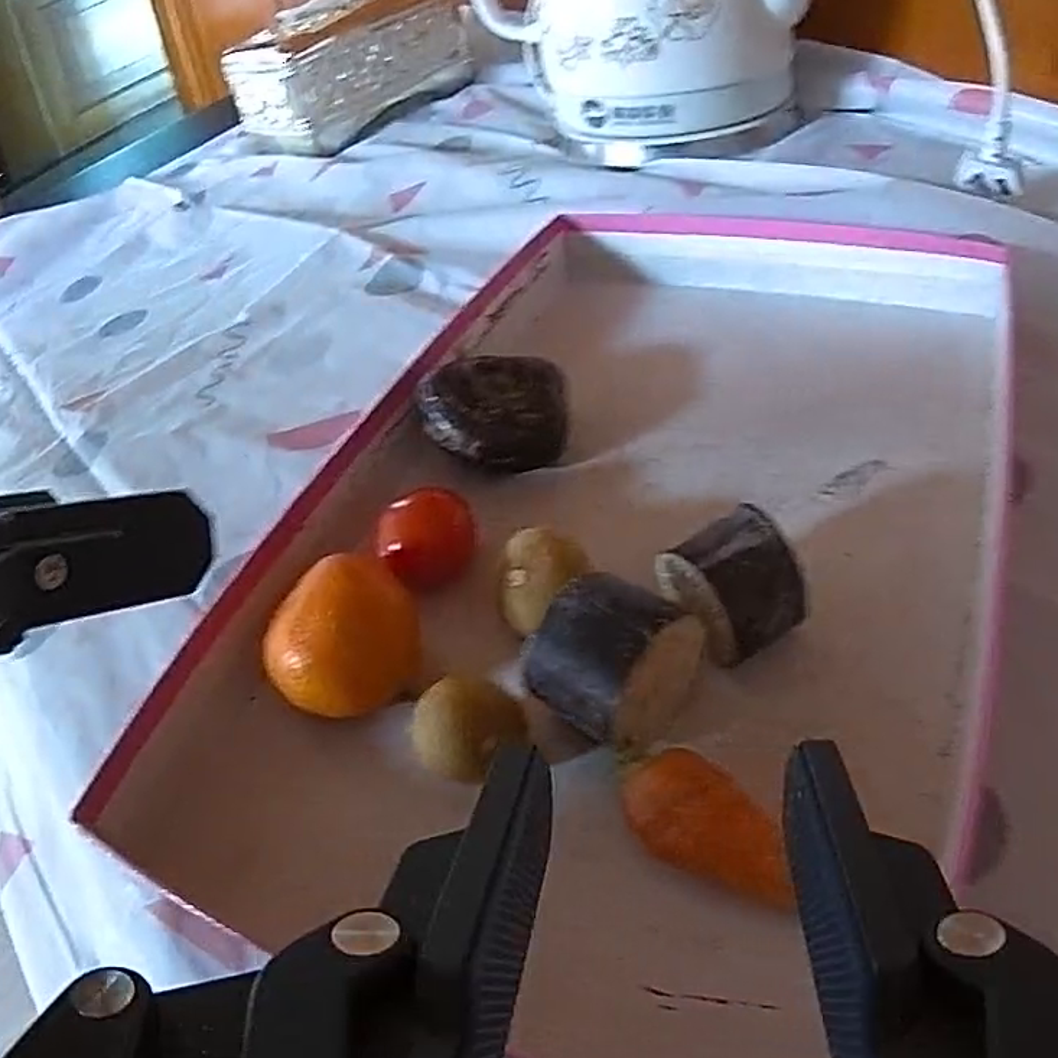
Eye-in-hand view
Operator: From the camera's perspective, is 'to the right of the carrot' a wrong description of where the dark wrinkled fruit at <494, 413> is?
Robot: yes
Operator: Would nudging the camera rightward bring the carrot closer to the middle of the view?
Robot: yes
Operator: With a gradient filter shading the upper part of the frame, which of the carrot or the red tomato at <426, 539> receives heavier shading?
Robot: the red tomato
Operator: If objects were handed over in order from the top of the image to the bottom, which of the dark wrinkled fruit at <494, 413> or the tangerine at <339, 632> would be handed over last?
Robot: the tangerine
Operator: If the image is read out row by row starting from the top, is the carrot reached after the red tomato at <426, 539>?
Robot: yes
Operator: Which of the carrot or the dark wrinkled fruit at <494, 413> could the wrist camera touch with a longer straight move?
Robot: the dark wrinkled fruit
